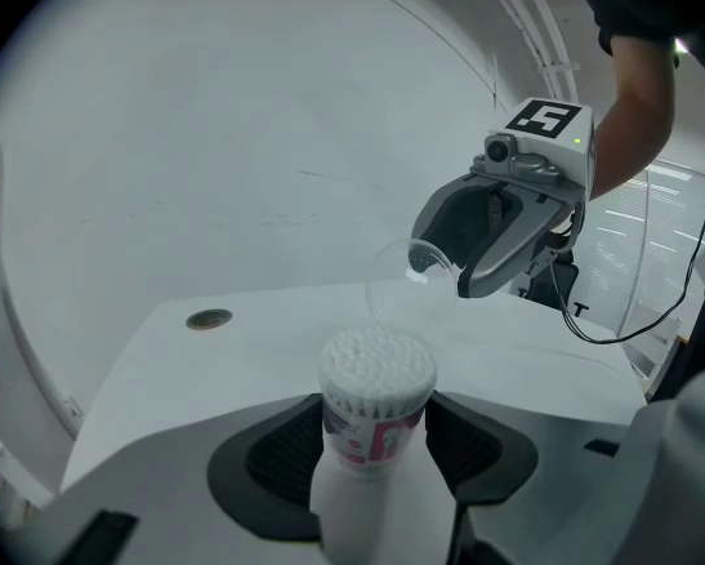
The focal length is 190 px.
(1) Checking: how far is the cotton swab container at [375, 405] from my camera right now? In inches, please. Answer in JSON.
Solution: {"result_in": 2.2}
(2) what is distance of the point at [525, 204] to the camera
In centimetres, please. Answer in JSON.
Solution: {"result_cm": 10.3}
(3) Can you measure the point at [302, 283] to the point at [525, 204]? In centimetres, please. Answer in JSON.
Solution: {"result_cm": 60.9}
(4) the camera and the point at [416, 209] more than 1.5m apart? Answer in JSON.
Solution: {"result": false}
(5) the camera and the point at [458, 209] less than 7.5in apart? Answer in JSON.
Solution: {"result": true}
